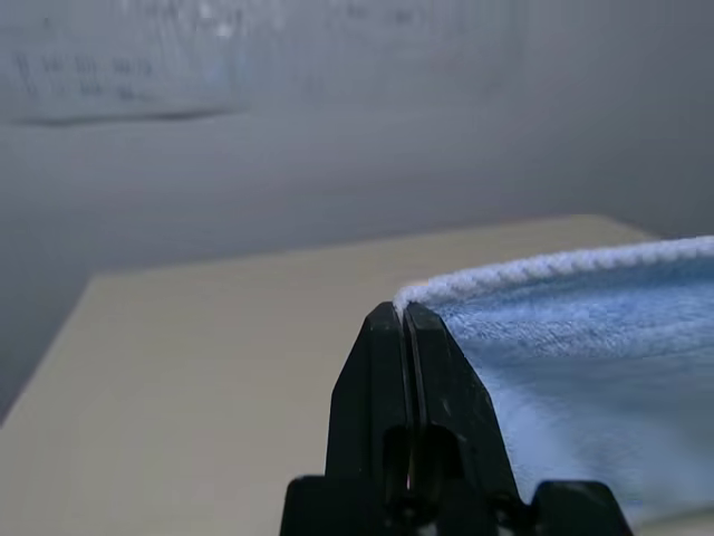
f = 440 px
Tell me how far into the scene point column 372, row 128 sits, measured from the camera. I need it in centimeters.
That's 106.0 centimeters.
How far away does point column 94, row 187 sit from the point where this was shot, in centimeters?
Maybe 96.5 centimeters.
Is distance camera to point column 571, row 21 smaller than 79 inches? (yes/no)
yes
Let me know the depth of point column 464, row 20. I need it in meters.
Its depth is about 1.008 meters.
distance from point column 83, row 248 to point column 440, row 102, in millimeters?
About 910 millimeters.
